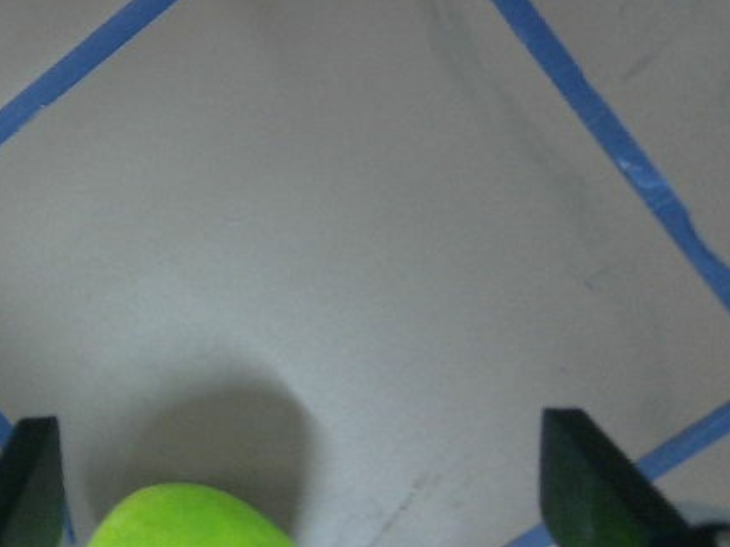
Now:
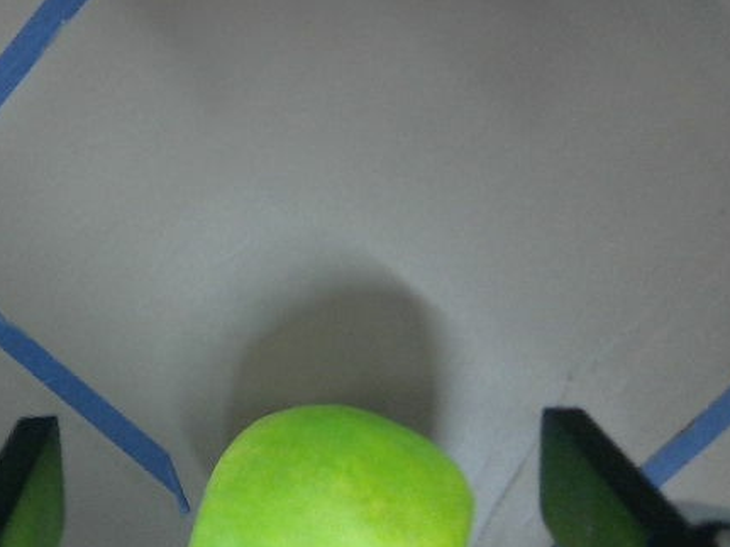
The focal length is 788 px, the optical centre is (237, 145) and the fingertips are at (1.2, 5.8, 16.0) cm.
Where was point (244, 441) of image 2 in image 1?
[125, 511]
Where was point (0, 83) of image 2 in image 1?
out of view
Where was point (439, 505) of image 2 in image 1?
out of view
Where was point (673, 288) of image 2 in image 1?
[513, 423]
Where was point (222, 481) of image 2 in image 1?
[100, 546]
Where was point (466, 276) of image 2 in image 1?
[341, 385]
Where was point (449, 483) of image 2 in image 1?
out of view
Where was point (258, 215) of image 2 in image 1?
[175, 300]
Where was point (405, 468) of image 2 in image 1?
out of view
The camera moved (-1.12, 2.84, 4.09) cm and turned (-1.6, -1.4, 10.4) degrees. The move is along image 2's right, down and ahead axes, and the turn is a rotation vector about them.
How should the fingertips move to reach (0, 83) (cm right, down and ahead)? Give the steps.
In image 1: out of view, so can't triangulate
Estimated depth ≈ 24.5 cm
Right of the camera = (x − centre x) × depth / focal length = (0 − 237) × 24.5 / 788 = -7.4 cm
Down from the camera = (y − centre y) × depth / focal length = (83 − 145) × 24.5 / 788 = -1.9 cm
Offset = (right, down, depth) − fingertips = (-7.4, -1.9, 24.5) − (1.2, 5.8, 16.0) = (-8.6, -7.7, 8.5) cm
Between the fingers? no
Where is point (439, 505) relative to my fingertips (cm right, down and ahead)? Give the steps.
In image 1: out of view, so can't triangulate
Estimated depth ≈ 21.3 cm
Right of the camera = (x − centre x) × depth / focal length = (439 − 237) × 21.3 / 788 = 5.5 cm
Down from the camera = (y − centre y) × depth / focal length = (505 − 145) × 21.3 / 788 = 9.7 cm
Offset = (right, down, depth) − fingertips = (5.5, 9.7, 21.3) − (1.2, 5.8, 16.0) = (4.3, 3.9, 5.3) cm
Between the fingers? no
